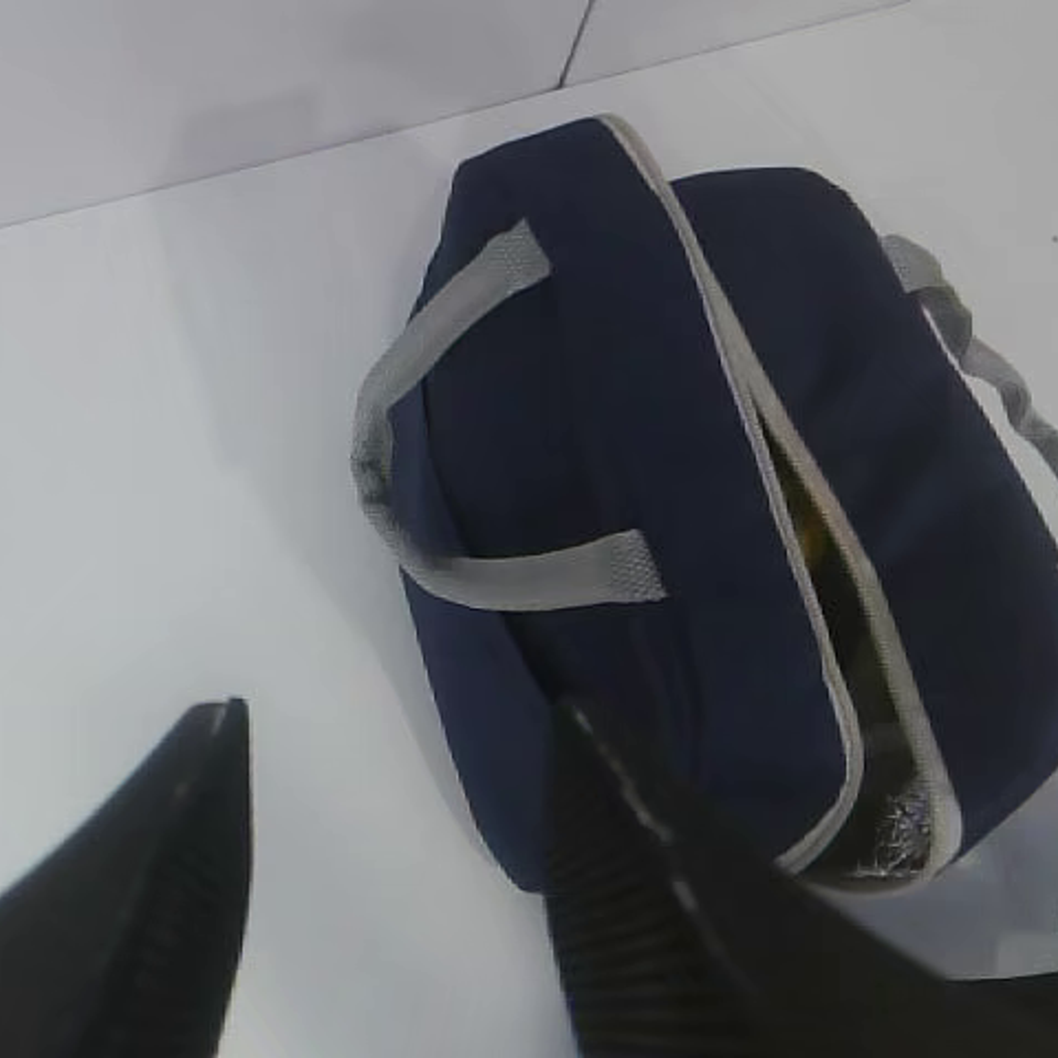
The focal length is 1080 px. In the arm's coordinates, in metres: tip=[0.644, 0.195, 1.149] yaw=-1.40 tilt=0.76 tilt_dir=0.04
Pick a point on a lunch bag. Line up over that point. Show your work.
Lunch bag: at (646, 441)
Where the gripper would land: (282, 889)
Offset right in the image ~ 0.076 m
Offset up in the image ~ 0.096 m
Image right, in the arm's axes = (cos(yaw), sin(yaw)) = (cos(-1.40), sin(-1.40)) = (0.170, -0.985)
Image up, in the arm's axes = (-sin(yaw), cos(yaw)) = (0.985, 0.170)
Move = offset right * image right + offset up * image up = 0.076 * (0.170, -0.985) + 0.096 * (0.985, 0.170) = (0.107, -0.059) m
Goal = tip + move = (0.644, 0.195) + (0.107, -0.059) = (0.751, 0.136) m
Distance to move = sqrt(0.107**2 + (-0.059)**2) = 0.122 m
Lined up already (within 0.02 m)? 0.122 >= 0.02, so no
